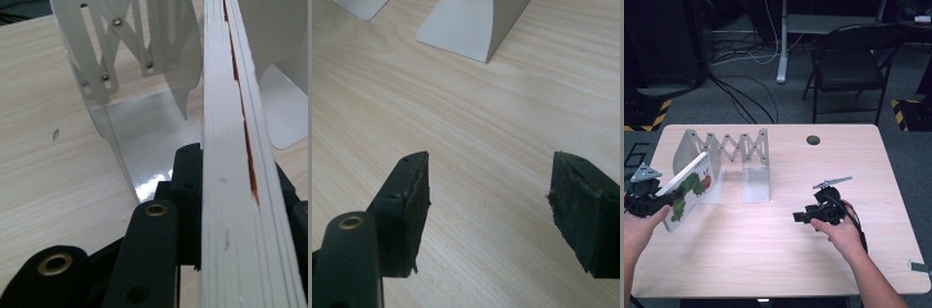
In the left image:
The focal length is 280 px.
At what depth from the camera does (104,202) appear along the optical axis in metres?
0.266

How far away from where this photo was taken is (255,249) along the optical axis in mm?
59

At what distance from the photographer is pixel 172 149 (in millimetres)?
290

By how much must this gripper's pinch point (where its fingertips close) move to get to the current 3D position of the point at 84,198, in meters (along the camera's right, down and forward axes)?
(-0.091, 0.035, 0.160)

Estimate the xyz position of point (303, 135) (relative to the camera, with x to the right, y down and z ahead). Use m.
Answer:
(0.164, -0.021, 0.285)

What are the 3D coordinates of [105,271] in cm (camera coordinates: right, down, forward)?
(-1.2, 3.0, 7.3)

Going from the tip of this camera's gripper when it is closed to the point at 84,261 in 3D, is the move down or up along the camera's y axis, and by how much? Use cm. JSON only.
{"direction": "down", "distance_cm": 1.8}

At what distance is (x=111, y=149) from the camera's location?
297 mm

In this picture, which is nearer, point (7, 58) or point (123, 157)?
point (123, 157)

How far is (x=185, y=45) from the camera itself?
27.0cm

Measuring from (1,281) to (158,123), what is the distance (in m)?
0.196

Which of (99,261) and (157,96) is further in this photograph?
(157,96)

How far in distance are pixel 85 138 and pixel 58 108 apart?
56 mm

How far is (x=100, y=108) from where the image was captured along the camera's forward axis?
327 millimetres

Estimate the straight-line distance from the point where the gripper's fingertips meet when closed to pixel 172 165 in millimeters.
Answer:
171

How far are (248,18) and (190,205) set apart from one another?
0.242 metres

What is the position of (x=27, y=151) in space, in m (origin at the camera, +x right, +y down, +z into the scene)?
(-0.126, -0.002, 0.304)

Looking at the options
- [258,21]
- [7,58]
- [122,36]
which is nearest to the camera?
[258,21]

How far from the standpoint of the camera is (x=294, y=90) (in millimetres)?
320

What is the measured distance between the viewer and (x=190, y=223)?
0.262ft

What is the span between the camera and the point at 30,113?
33.2cm

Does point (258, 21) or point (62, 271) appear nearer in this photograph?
point (62, 271)

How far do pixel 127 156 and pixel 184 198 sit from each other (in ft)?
0.693

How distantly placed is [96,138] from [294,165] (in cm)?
20.8

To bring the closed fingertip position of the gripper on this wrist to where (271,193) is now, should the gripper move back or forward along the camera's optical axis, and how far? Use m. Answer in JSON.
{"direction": "back", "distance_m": 0.040}

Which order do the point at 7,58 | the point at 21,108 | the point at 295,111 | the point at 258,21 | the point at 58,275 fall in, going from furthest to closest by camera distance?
the point at 7,58
the point at 21,108
the point at 295,111
the point at 258,21
the point at 58,275

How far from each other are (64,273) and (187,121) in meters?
0.259
